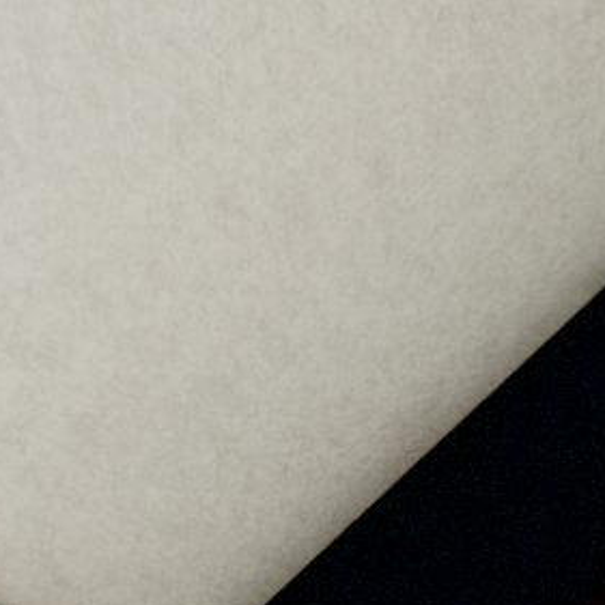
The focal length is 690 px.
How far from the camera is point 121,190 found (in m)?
1.41

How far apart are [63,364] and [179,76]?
63 cm

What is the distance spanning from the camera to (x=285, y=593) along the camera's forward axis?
186 cm

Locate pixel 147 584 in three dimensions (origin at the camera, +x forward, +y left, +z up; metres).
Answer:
(1.74, 0.42, -0.77)

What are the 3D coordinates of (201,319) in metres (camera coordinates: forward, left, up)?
(1.54, 0.23, -0.05)

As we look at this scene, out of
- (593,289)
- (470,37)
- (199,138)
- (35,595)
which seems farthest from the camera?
(593,289)

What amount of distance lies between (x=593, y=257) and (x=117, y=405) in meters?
1.18

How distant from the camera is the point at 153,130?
139 centimetres

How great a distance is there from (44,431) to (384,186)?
932mm

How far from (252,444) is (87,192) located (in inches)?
28.2

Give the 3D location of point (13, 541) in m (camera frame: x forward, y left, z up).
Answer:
(1.58, 0.72, -0.60)

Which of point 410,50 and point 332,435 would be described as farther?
point 332,435

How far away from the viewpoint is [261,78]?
1.42 metres

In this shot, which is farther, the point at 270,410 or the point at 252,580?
the point at 252,580

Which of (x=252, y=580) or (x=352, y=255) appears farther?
(x=252, y=580)

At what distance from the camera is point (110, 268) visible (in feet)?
4.74

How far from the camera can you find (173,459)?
164 centimetres

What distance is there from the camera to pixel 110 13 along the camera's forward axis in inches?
51.5

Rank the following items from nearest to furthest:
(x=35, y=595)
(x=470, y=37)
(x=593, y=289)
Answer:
(x=470, y=37) < (x=35, y=595) < (x=593, y=289)

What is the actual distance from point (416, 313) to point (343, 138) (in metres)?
0.45

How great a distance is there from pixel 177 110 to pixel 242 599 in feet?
4.24

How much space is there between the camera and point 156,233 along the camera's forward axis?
1.45 m

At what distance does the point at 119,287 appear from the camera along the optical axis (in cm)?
146
